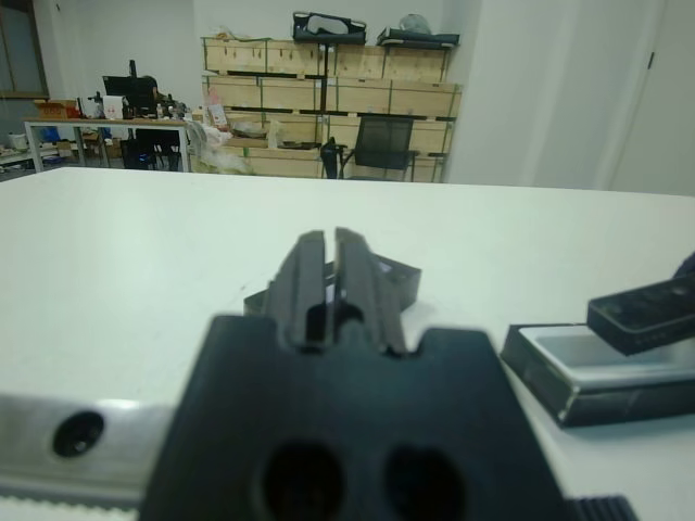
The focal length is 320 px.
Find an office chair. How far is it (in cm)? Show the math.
Pixel: (382, 147)
Edges: (323, 147), (407, 148)
Size in the image = √((407 − 323)² + (148 − 147)²) = 84 px
Physical size ≈ 61.9 cm
Distance = focal length × physical size / size in the image = 320 × 61.9 / 84 = 235.8 cm
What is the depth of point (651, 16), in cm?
196.9
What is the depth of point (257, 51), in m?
2.418
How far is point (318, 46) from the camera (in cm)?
237.5
